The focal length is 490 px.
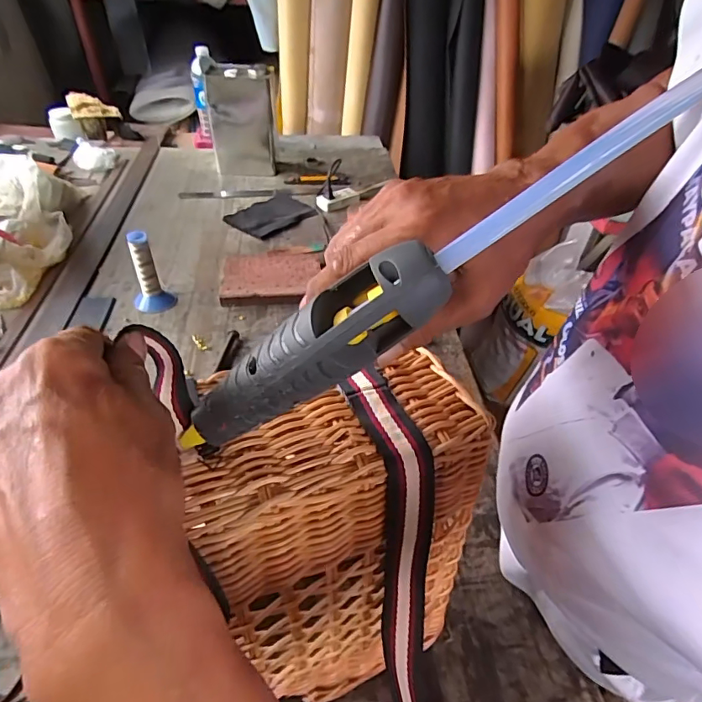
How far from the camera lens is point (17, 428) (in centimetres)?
16.1

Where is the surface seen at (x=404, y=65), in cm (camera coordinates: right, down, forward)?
(22.0, -115.5, 201.2)

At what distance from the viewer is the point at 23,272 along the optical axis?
3.055 ft

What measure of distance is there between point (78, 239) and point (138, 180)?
0.35 m

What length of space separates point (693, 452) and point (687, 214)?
0.430ft

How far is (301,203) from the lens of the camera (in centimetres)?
124.5

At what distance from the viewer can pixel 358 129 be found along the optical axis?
6.624ft

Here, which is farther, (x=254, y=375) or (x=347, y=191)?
(x=347, y=191)

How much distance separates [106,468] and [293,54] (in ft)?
8.56

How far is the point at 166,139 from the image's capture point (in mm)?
1545

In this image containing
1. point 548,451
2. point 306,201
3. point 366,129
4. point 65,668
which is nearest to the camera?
point 65,668

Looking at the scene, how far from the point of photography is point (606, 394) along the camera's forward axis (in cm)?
29.1

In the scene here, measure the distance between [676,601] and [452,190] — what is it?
22.2cm

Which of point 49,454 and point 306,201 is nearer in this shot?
point 49,454

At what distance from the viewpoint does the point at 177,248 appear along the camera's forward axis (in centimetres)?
107.2

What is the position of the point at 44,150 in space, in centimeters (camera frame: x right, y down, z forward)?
(-80.8, -52.7, 134.5)

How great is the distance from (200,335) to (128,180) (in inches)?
29.28

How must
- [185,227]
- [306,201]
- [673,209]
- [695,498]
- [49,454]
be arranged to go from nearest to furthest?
[49,454]
[695,498]
[673,209]
[185,227]
[306,201]

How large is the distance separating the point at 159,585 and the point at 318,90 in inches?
93.78

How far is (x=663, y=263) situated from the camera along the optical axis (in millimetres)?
269

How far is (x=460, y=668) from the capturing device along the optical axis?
0.45m

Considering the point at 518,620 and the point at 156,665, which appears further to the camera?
the point at 518,620

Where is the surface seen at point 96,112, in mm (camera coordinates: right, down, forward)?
(-751, -706, 1507)
